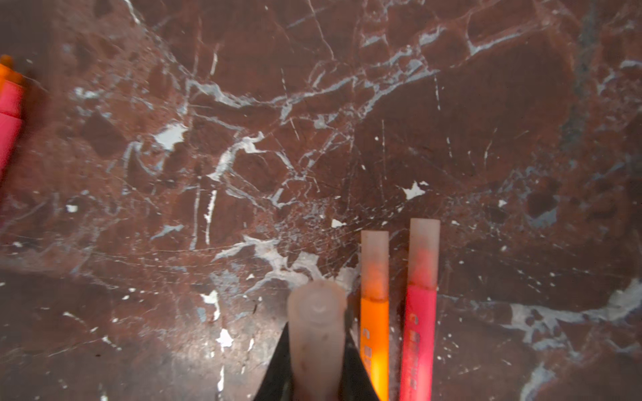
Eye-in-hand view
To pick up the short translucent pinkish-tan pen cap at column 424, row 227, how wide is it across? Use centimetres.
1.5 centimetres
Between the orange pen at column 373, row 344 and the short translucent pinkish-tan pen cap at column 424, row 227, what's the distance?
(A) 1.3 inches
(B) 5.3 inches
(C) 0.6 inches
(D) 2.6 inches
D
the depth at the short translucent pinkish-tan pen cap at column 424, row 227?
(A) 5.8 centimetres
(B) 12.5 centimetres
B
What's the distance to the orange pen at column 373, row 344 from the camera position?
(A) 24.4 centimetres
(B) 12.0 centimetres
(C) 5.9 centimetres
B
